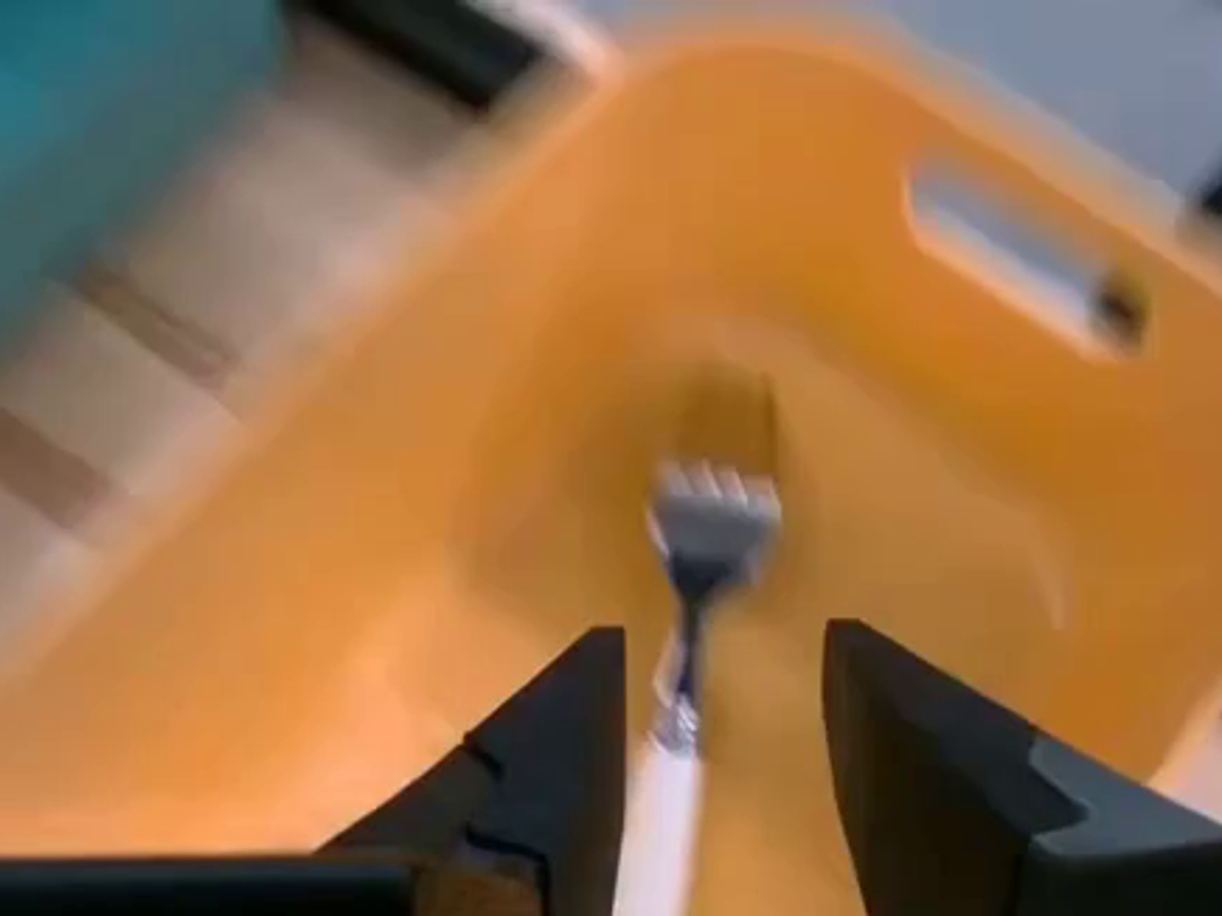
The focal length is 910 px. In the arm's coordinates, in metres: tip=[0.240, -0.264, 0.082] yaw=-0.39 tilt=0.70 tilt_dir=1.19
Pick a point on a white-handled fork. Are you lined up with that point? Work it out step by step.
White-handled fork: at (684, 608)
Going straight down, the gripper lands at: (694, 734)
Gap right in the picture ≈ -0.002 m
Gap up in the picture ≈ 0.026 m
Picture right, in the arm's axes = (cos(yaw), sin(yaw)) = (cos(-0.39), sin(-0.39)) = (0.925, -0.380)
Picture up, in the arm's axes = (-sin(yaw), cos(yaw)) = (0.380, 0.925)
Move = gap right * picture right + gap up * picture up = -0.002 * (0.925, -0.380) + 0.026 * (0.380, 0.925) = (0.008, 0.025) m
Target = tip + move = (0.240, -0.264) + (0.008, 0.025) = (0.248, -0.239) m
Length of the move = sqrt(0.008^2 + 0.025^2) = 0.026 m
Lined up (within 0.02 m)? 0.026 >= 0.02, so no
